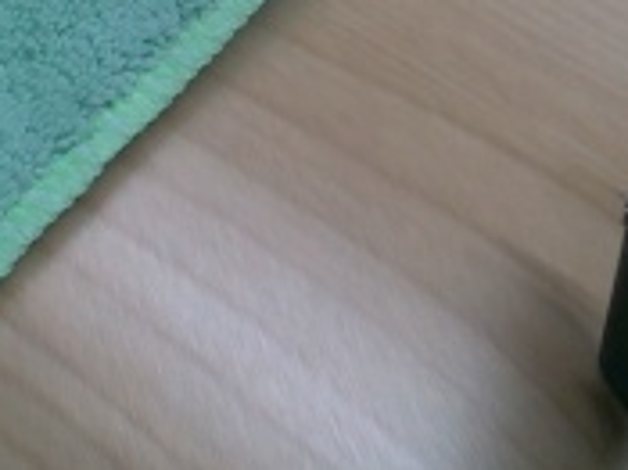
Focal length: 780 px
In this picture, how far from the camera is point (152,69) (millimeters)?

approximately 111 mm

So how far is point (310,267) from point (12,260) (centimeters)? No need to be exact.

approximately 4 cm

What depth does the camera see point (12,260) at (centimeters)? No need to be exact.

approximately 10 cm

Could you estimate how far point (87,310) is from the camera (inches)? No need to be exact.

approximately 4 in

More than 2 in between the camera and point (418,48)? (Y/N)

Y

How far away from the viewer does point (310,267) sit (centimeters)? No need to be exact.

approximately 11 cm

